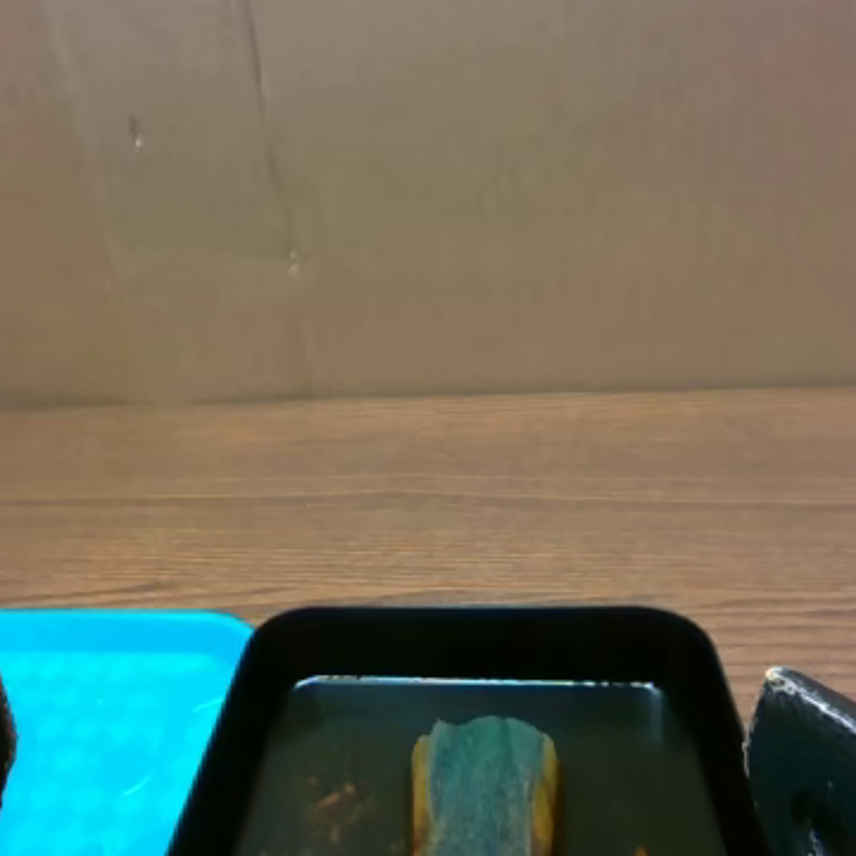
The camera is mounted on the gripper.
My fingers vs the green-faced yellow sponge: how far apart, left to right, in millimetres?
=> right: 39 mm
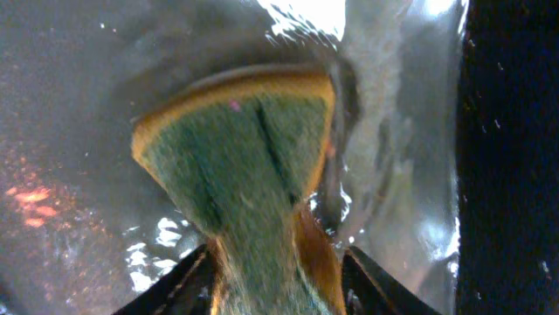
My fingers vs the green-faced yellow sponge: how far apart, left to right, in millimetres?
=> left: 13 mm
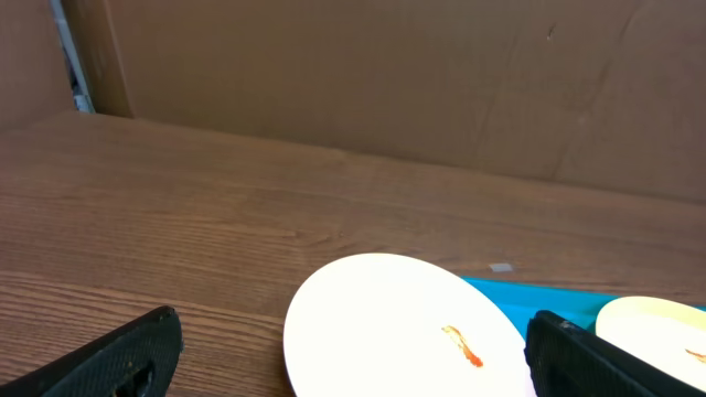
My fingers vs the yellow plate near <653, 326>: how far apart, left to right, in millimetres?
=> right: 284 mm
